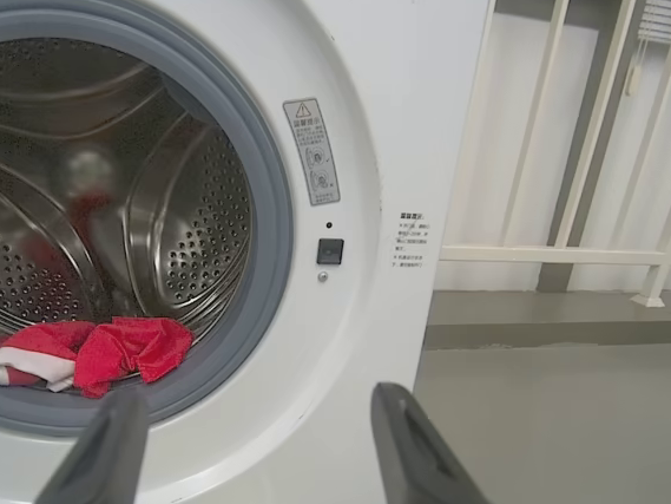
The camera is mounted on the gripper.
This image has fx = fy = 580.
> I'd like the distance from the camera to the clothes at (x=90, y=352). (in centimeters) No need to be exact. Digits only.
50
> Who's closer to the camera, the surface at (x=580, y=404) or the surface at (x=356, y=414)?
surface at (x=356, y=414)
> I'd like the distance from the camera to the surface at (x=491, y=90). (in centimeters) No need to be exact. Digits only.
167
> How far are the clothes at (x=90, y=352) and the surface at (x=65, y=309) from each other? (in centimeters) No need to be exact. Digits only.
32
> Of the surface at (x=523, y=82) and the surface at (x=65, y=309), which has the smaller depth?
surface at (x=65, y=309)
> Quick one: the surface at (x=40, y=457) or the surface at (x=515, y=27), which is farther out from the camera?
surface at (x=515, y=27)
